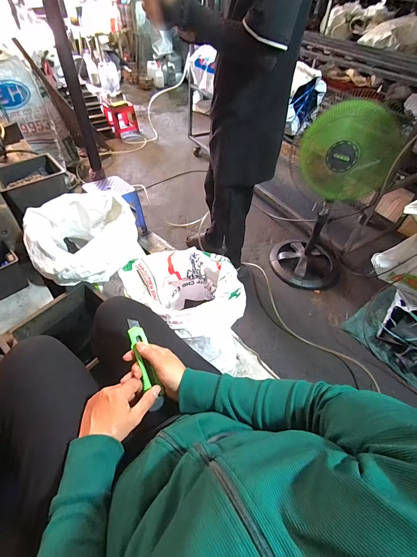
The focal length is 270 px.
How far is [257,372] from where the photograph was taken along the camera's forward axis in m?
1.241

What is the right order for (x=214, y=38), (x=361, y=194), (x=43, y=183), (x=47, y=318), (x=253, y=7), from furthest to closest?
(x=361, y=194) → (x=43, y=183) → (x=47, y=318) → (x=214, y=38) → (x=253, y=7)

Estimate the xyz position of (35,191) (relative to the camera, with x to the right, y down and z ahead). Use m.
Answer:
(-0.681, -0.342, 1.068)

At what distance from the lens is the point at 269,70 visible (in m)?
0.667

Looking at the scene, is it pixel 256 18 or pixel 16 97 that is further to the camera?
pixel 16 97

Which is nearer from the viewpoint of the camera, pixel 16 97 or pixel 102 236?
pixel 102 236

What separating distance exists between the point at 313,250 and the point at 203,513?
162.1 cm

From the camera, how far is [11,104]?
1.443 m

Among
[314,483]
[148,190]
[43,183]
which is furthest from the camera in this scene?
[148,190]

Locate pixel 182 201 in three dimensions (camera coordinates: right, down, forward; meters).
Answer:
(-0.195, -0.566, 2.011)

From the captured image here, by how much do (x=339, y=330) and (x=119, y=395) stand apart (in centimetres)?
122.1

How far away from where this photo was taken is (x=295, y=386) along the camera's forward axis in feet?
1.396

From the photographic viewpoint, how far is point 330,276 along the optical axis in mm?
1558

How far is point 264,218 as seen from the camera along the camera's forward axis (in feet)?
5.839

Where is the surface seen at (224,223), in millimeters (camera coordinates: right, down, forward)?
(70, -240, 1195)

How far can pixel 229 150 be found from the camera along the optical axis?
2.995 feet

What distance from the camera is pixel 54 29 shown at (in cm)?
113.1

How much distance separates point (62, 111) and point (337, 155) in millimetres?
2029

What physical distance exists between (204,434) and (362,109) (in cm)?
119.7

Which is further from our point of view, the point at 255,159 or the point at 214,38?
the point at 255,159

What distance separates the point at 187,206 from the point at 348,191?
109.8 centimetres

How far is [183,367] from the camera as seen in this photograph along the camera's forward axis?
487 mm

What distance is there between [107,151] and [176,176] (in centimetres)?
75.8
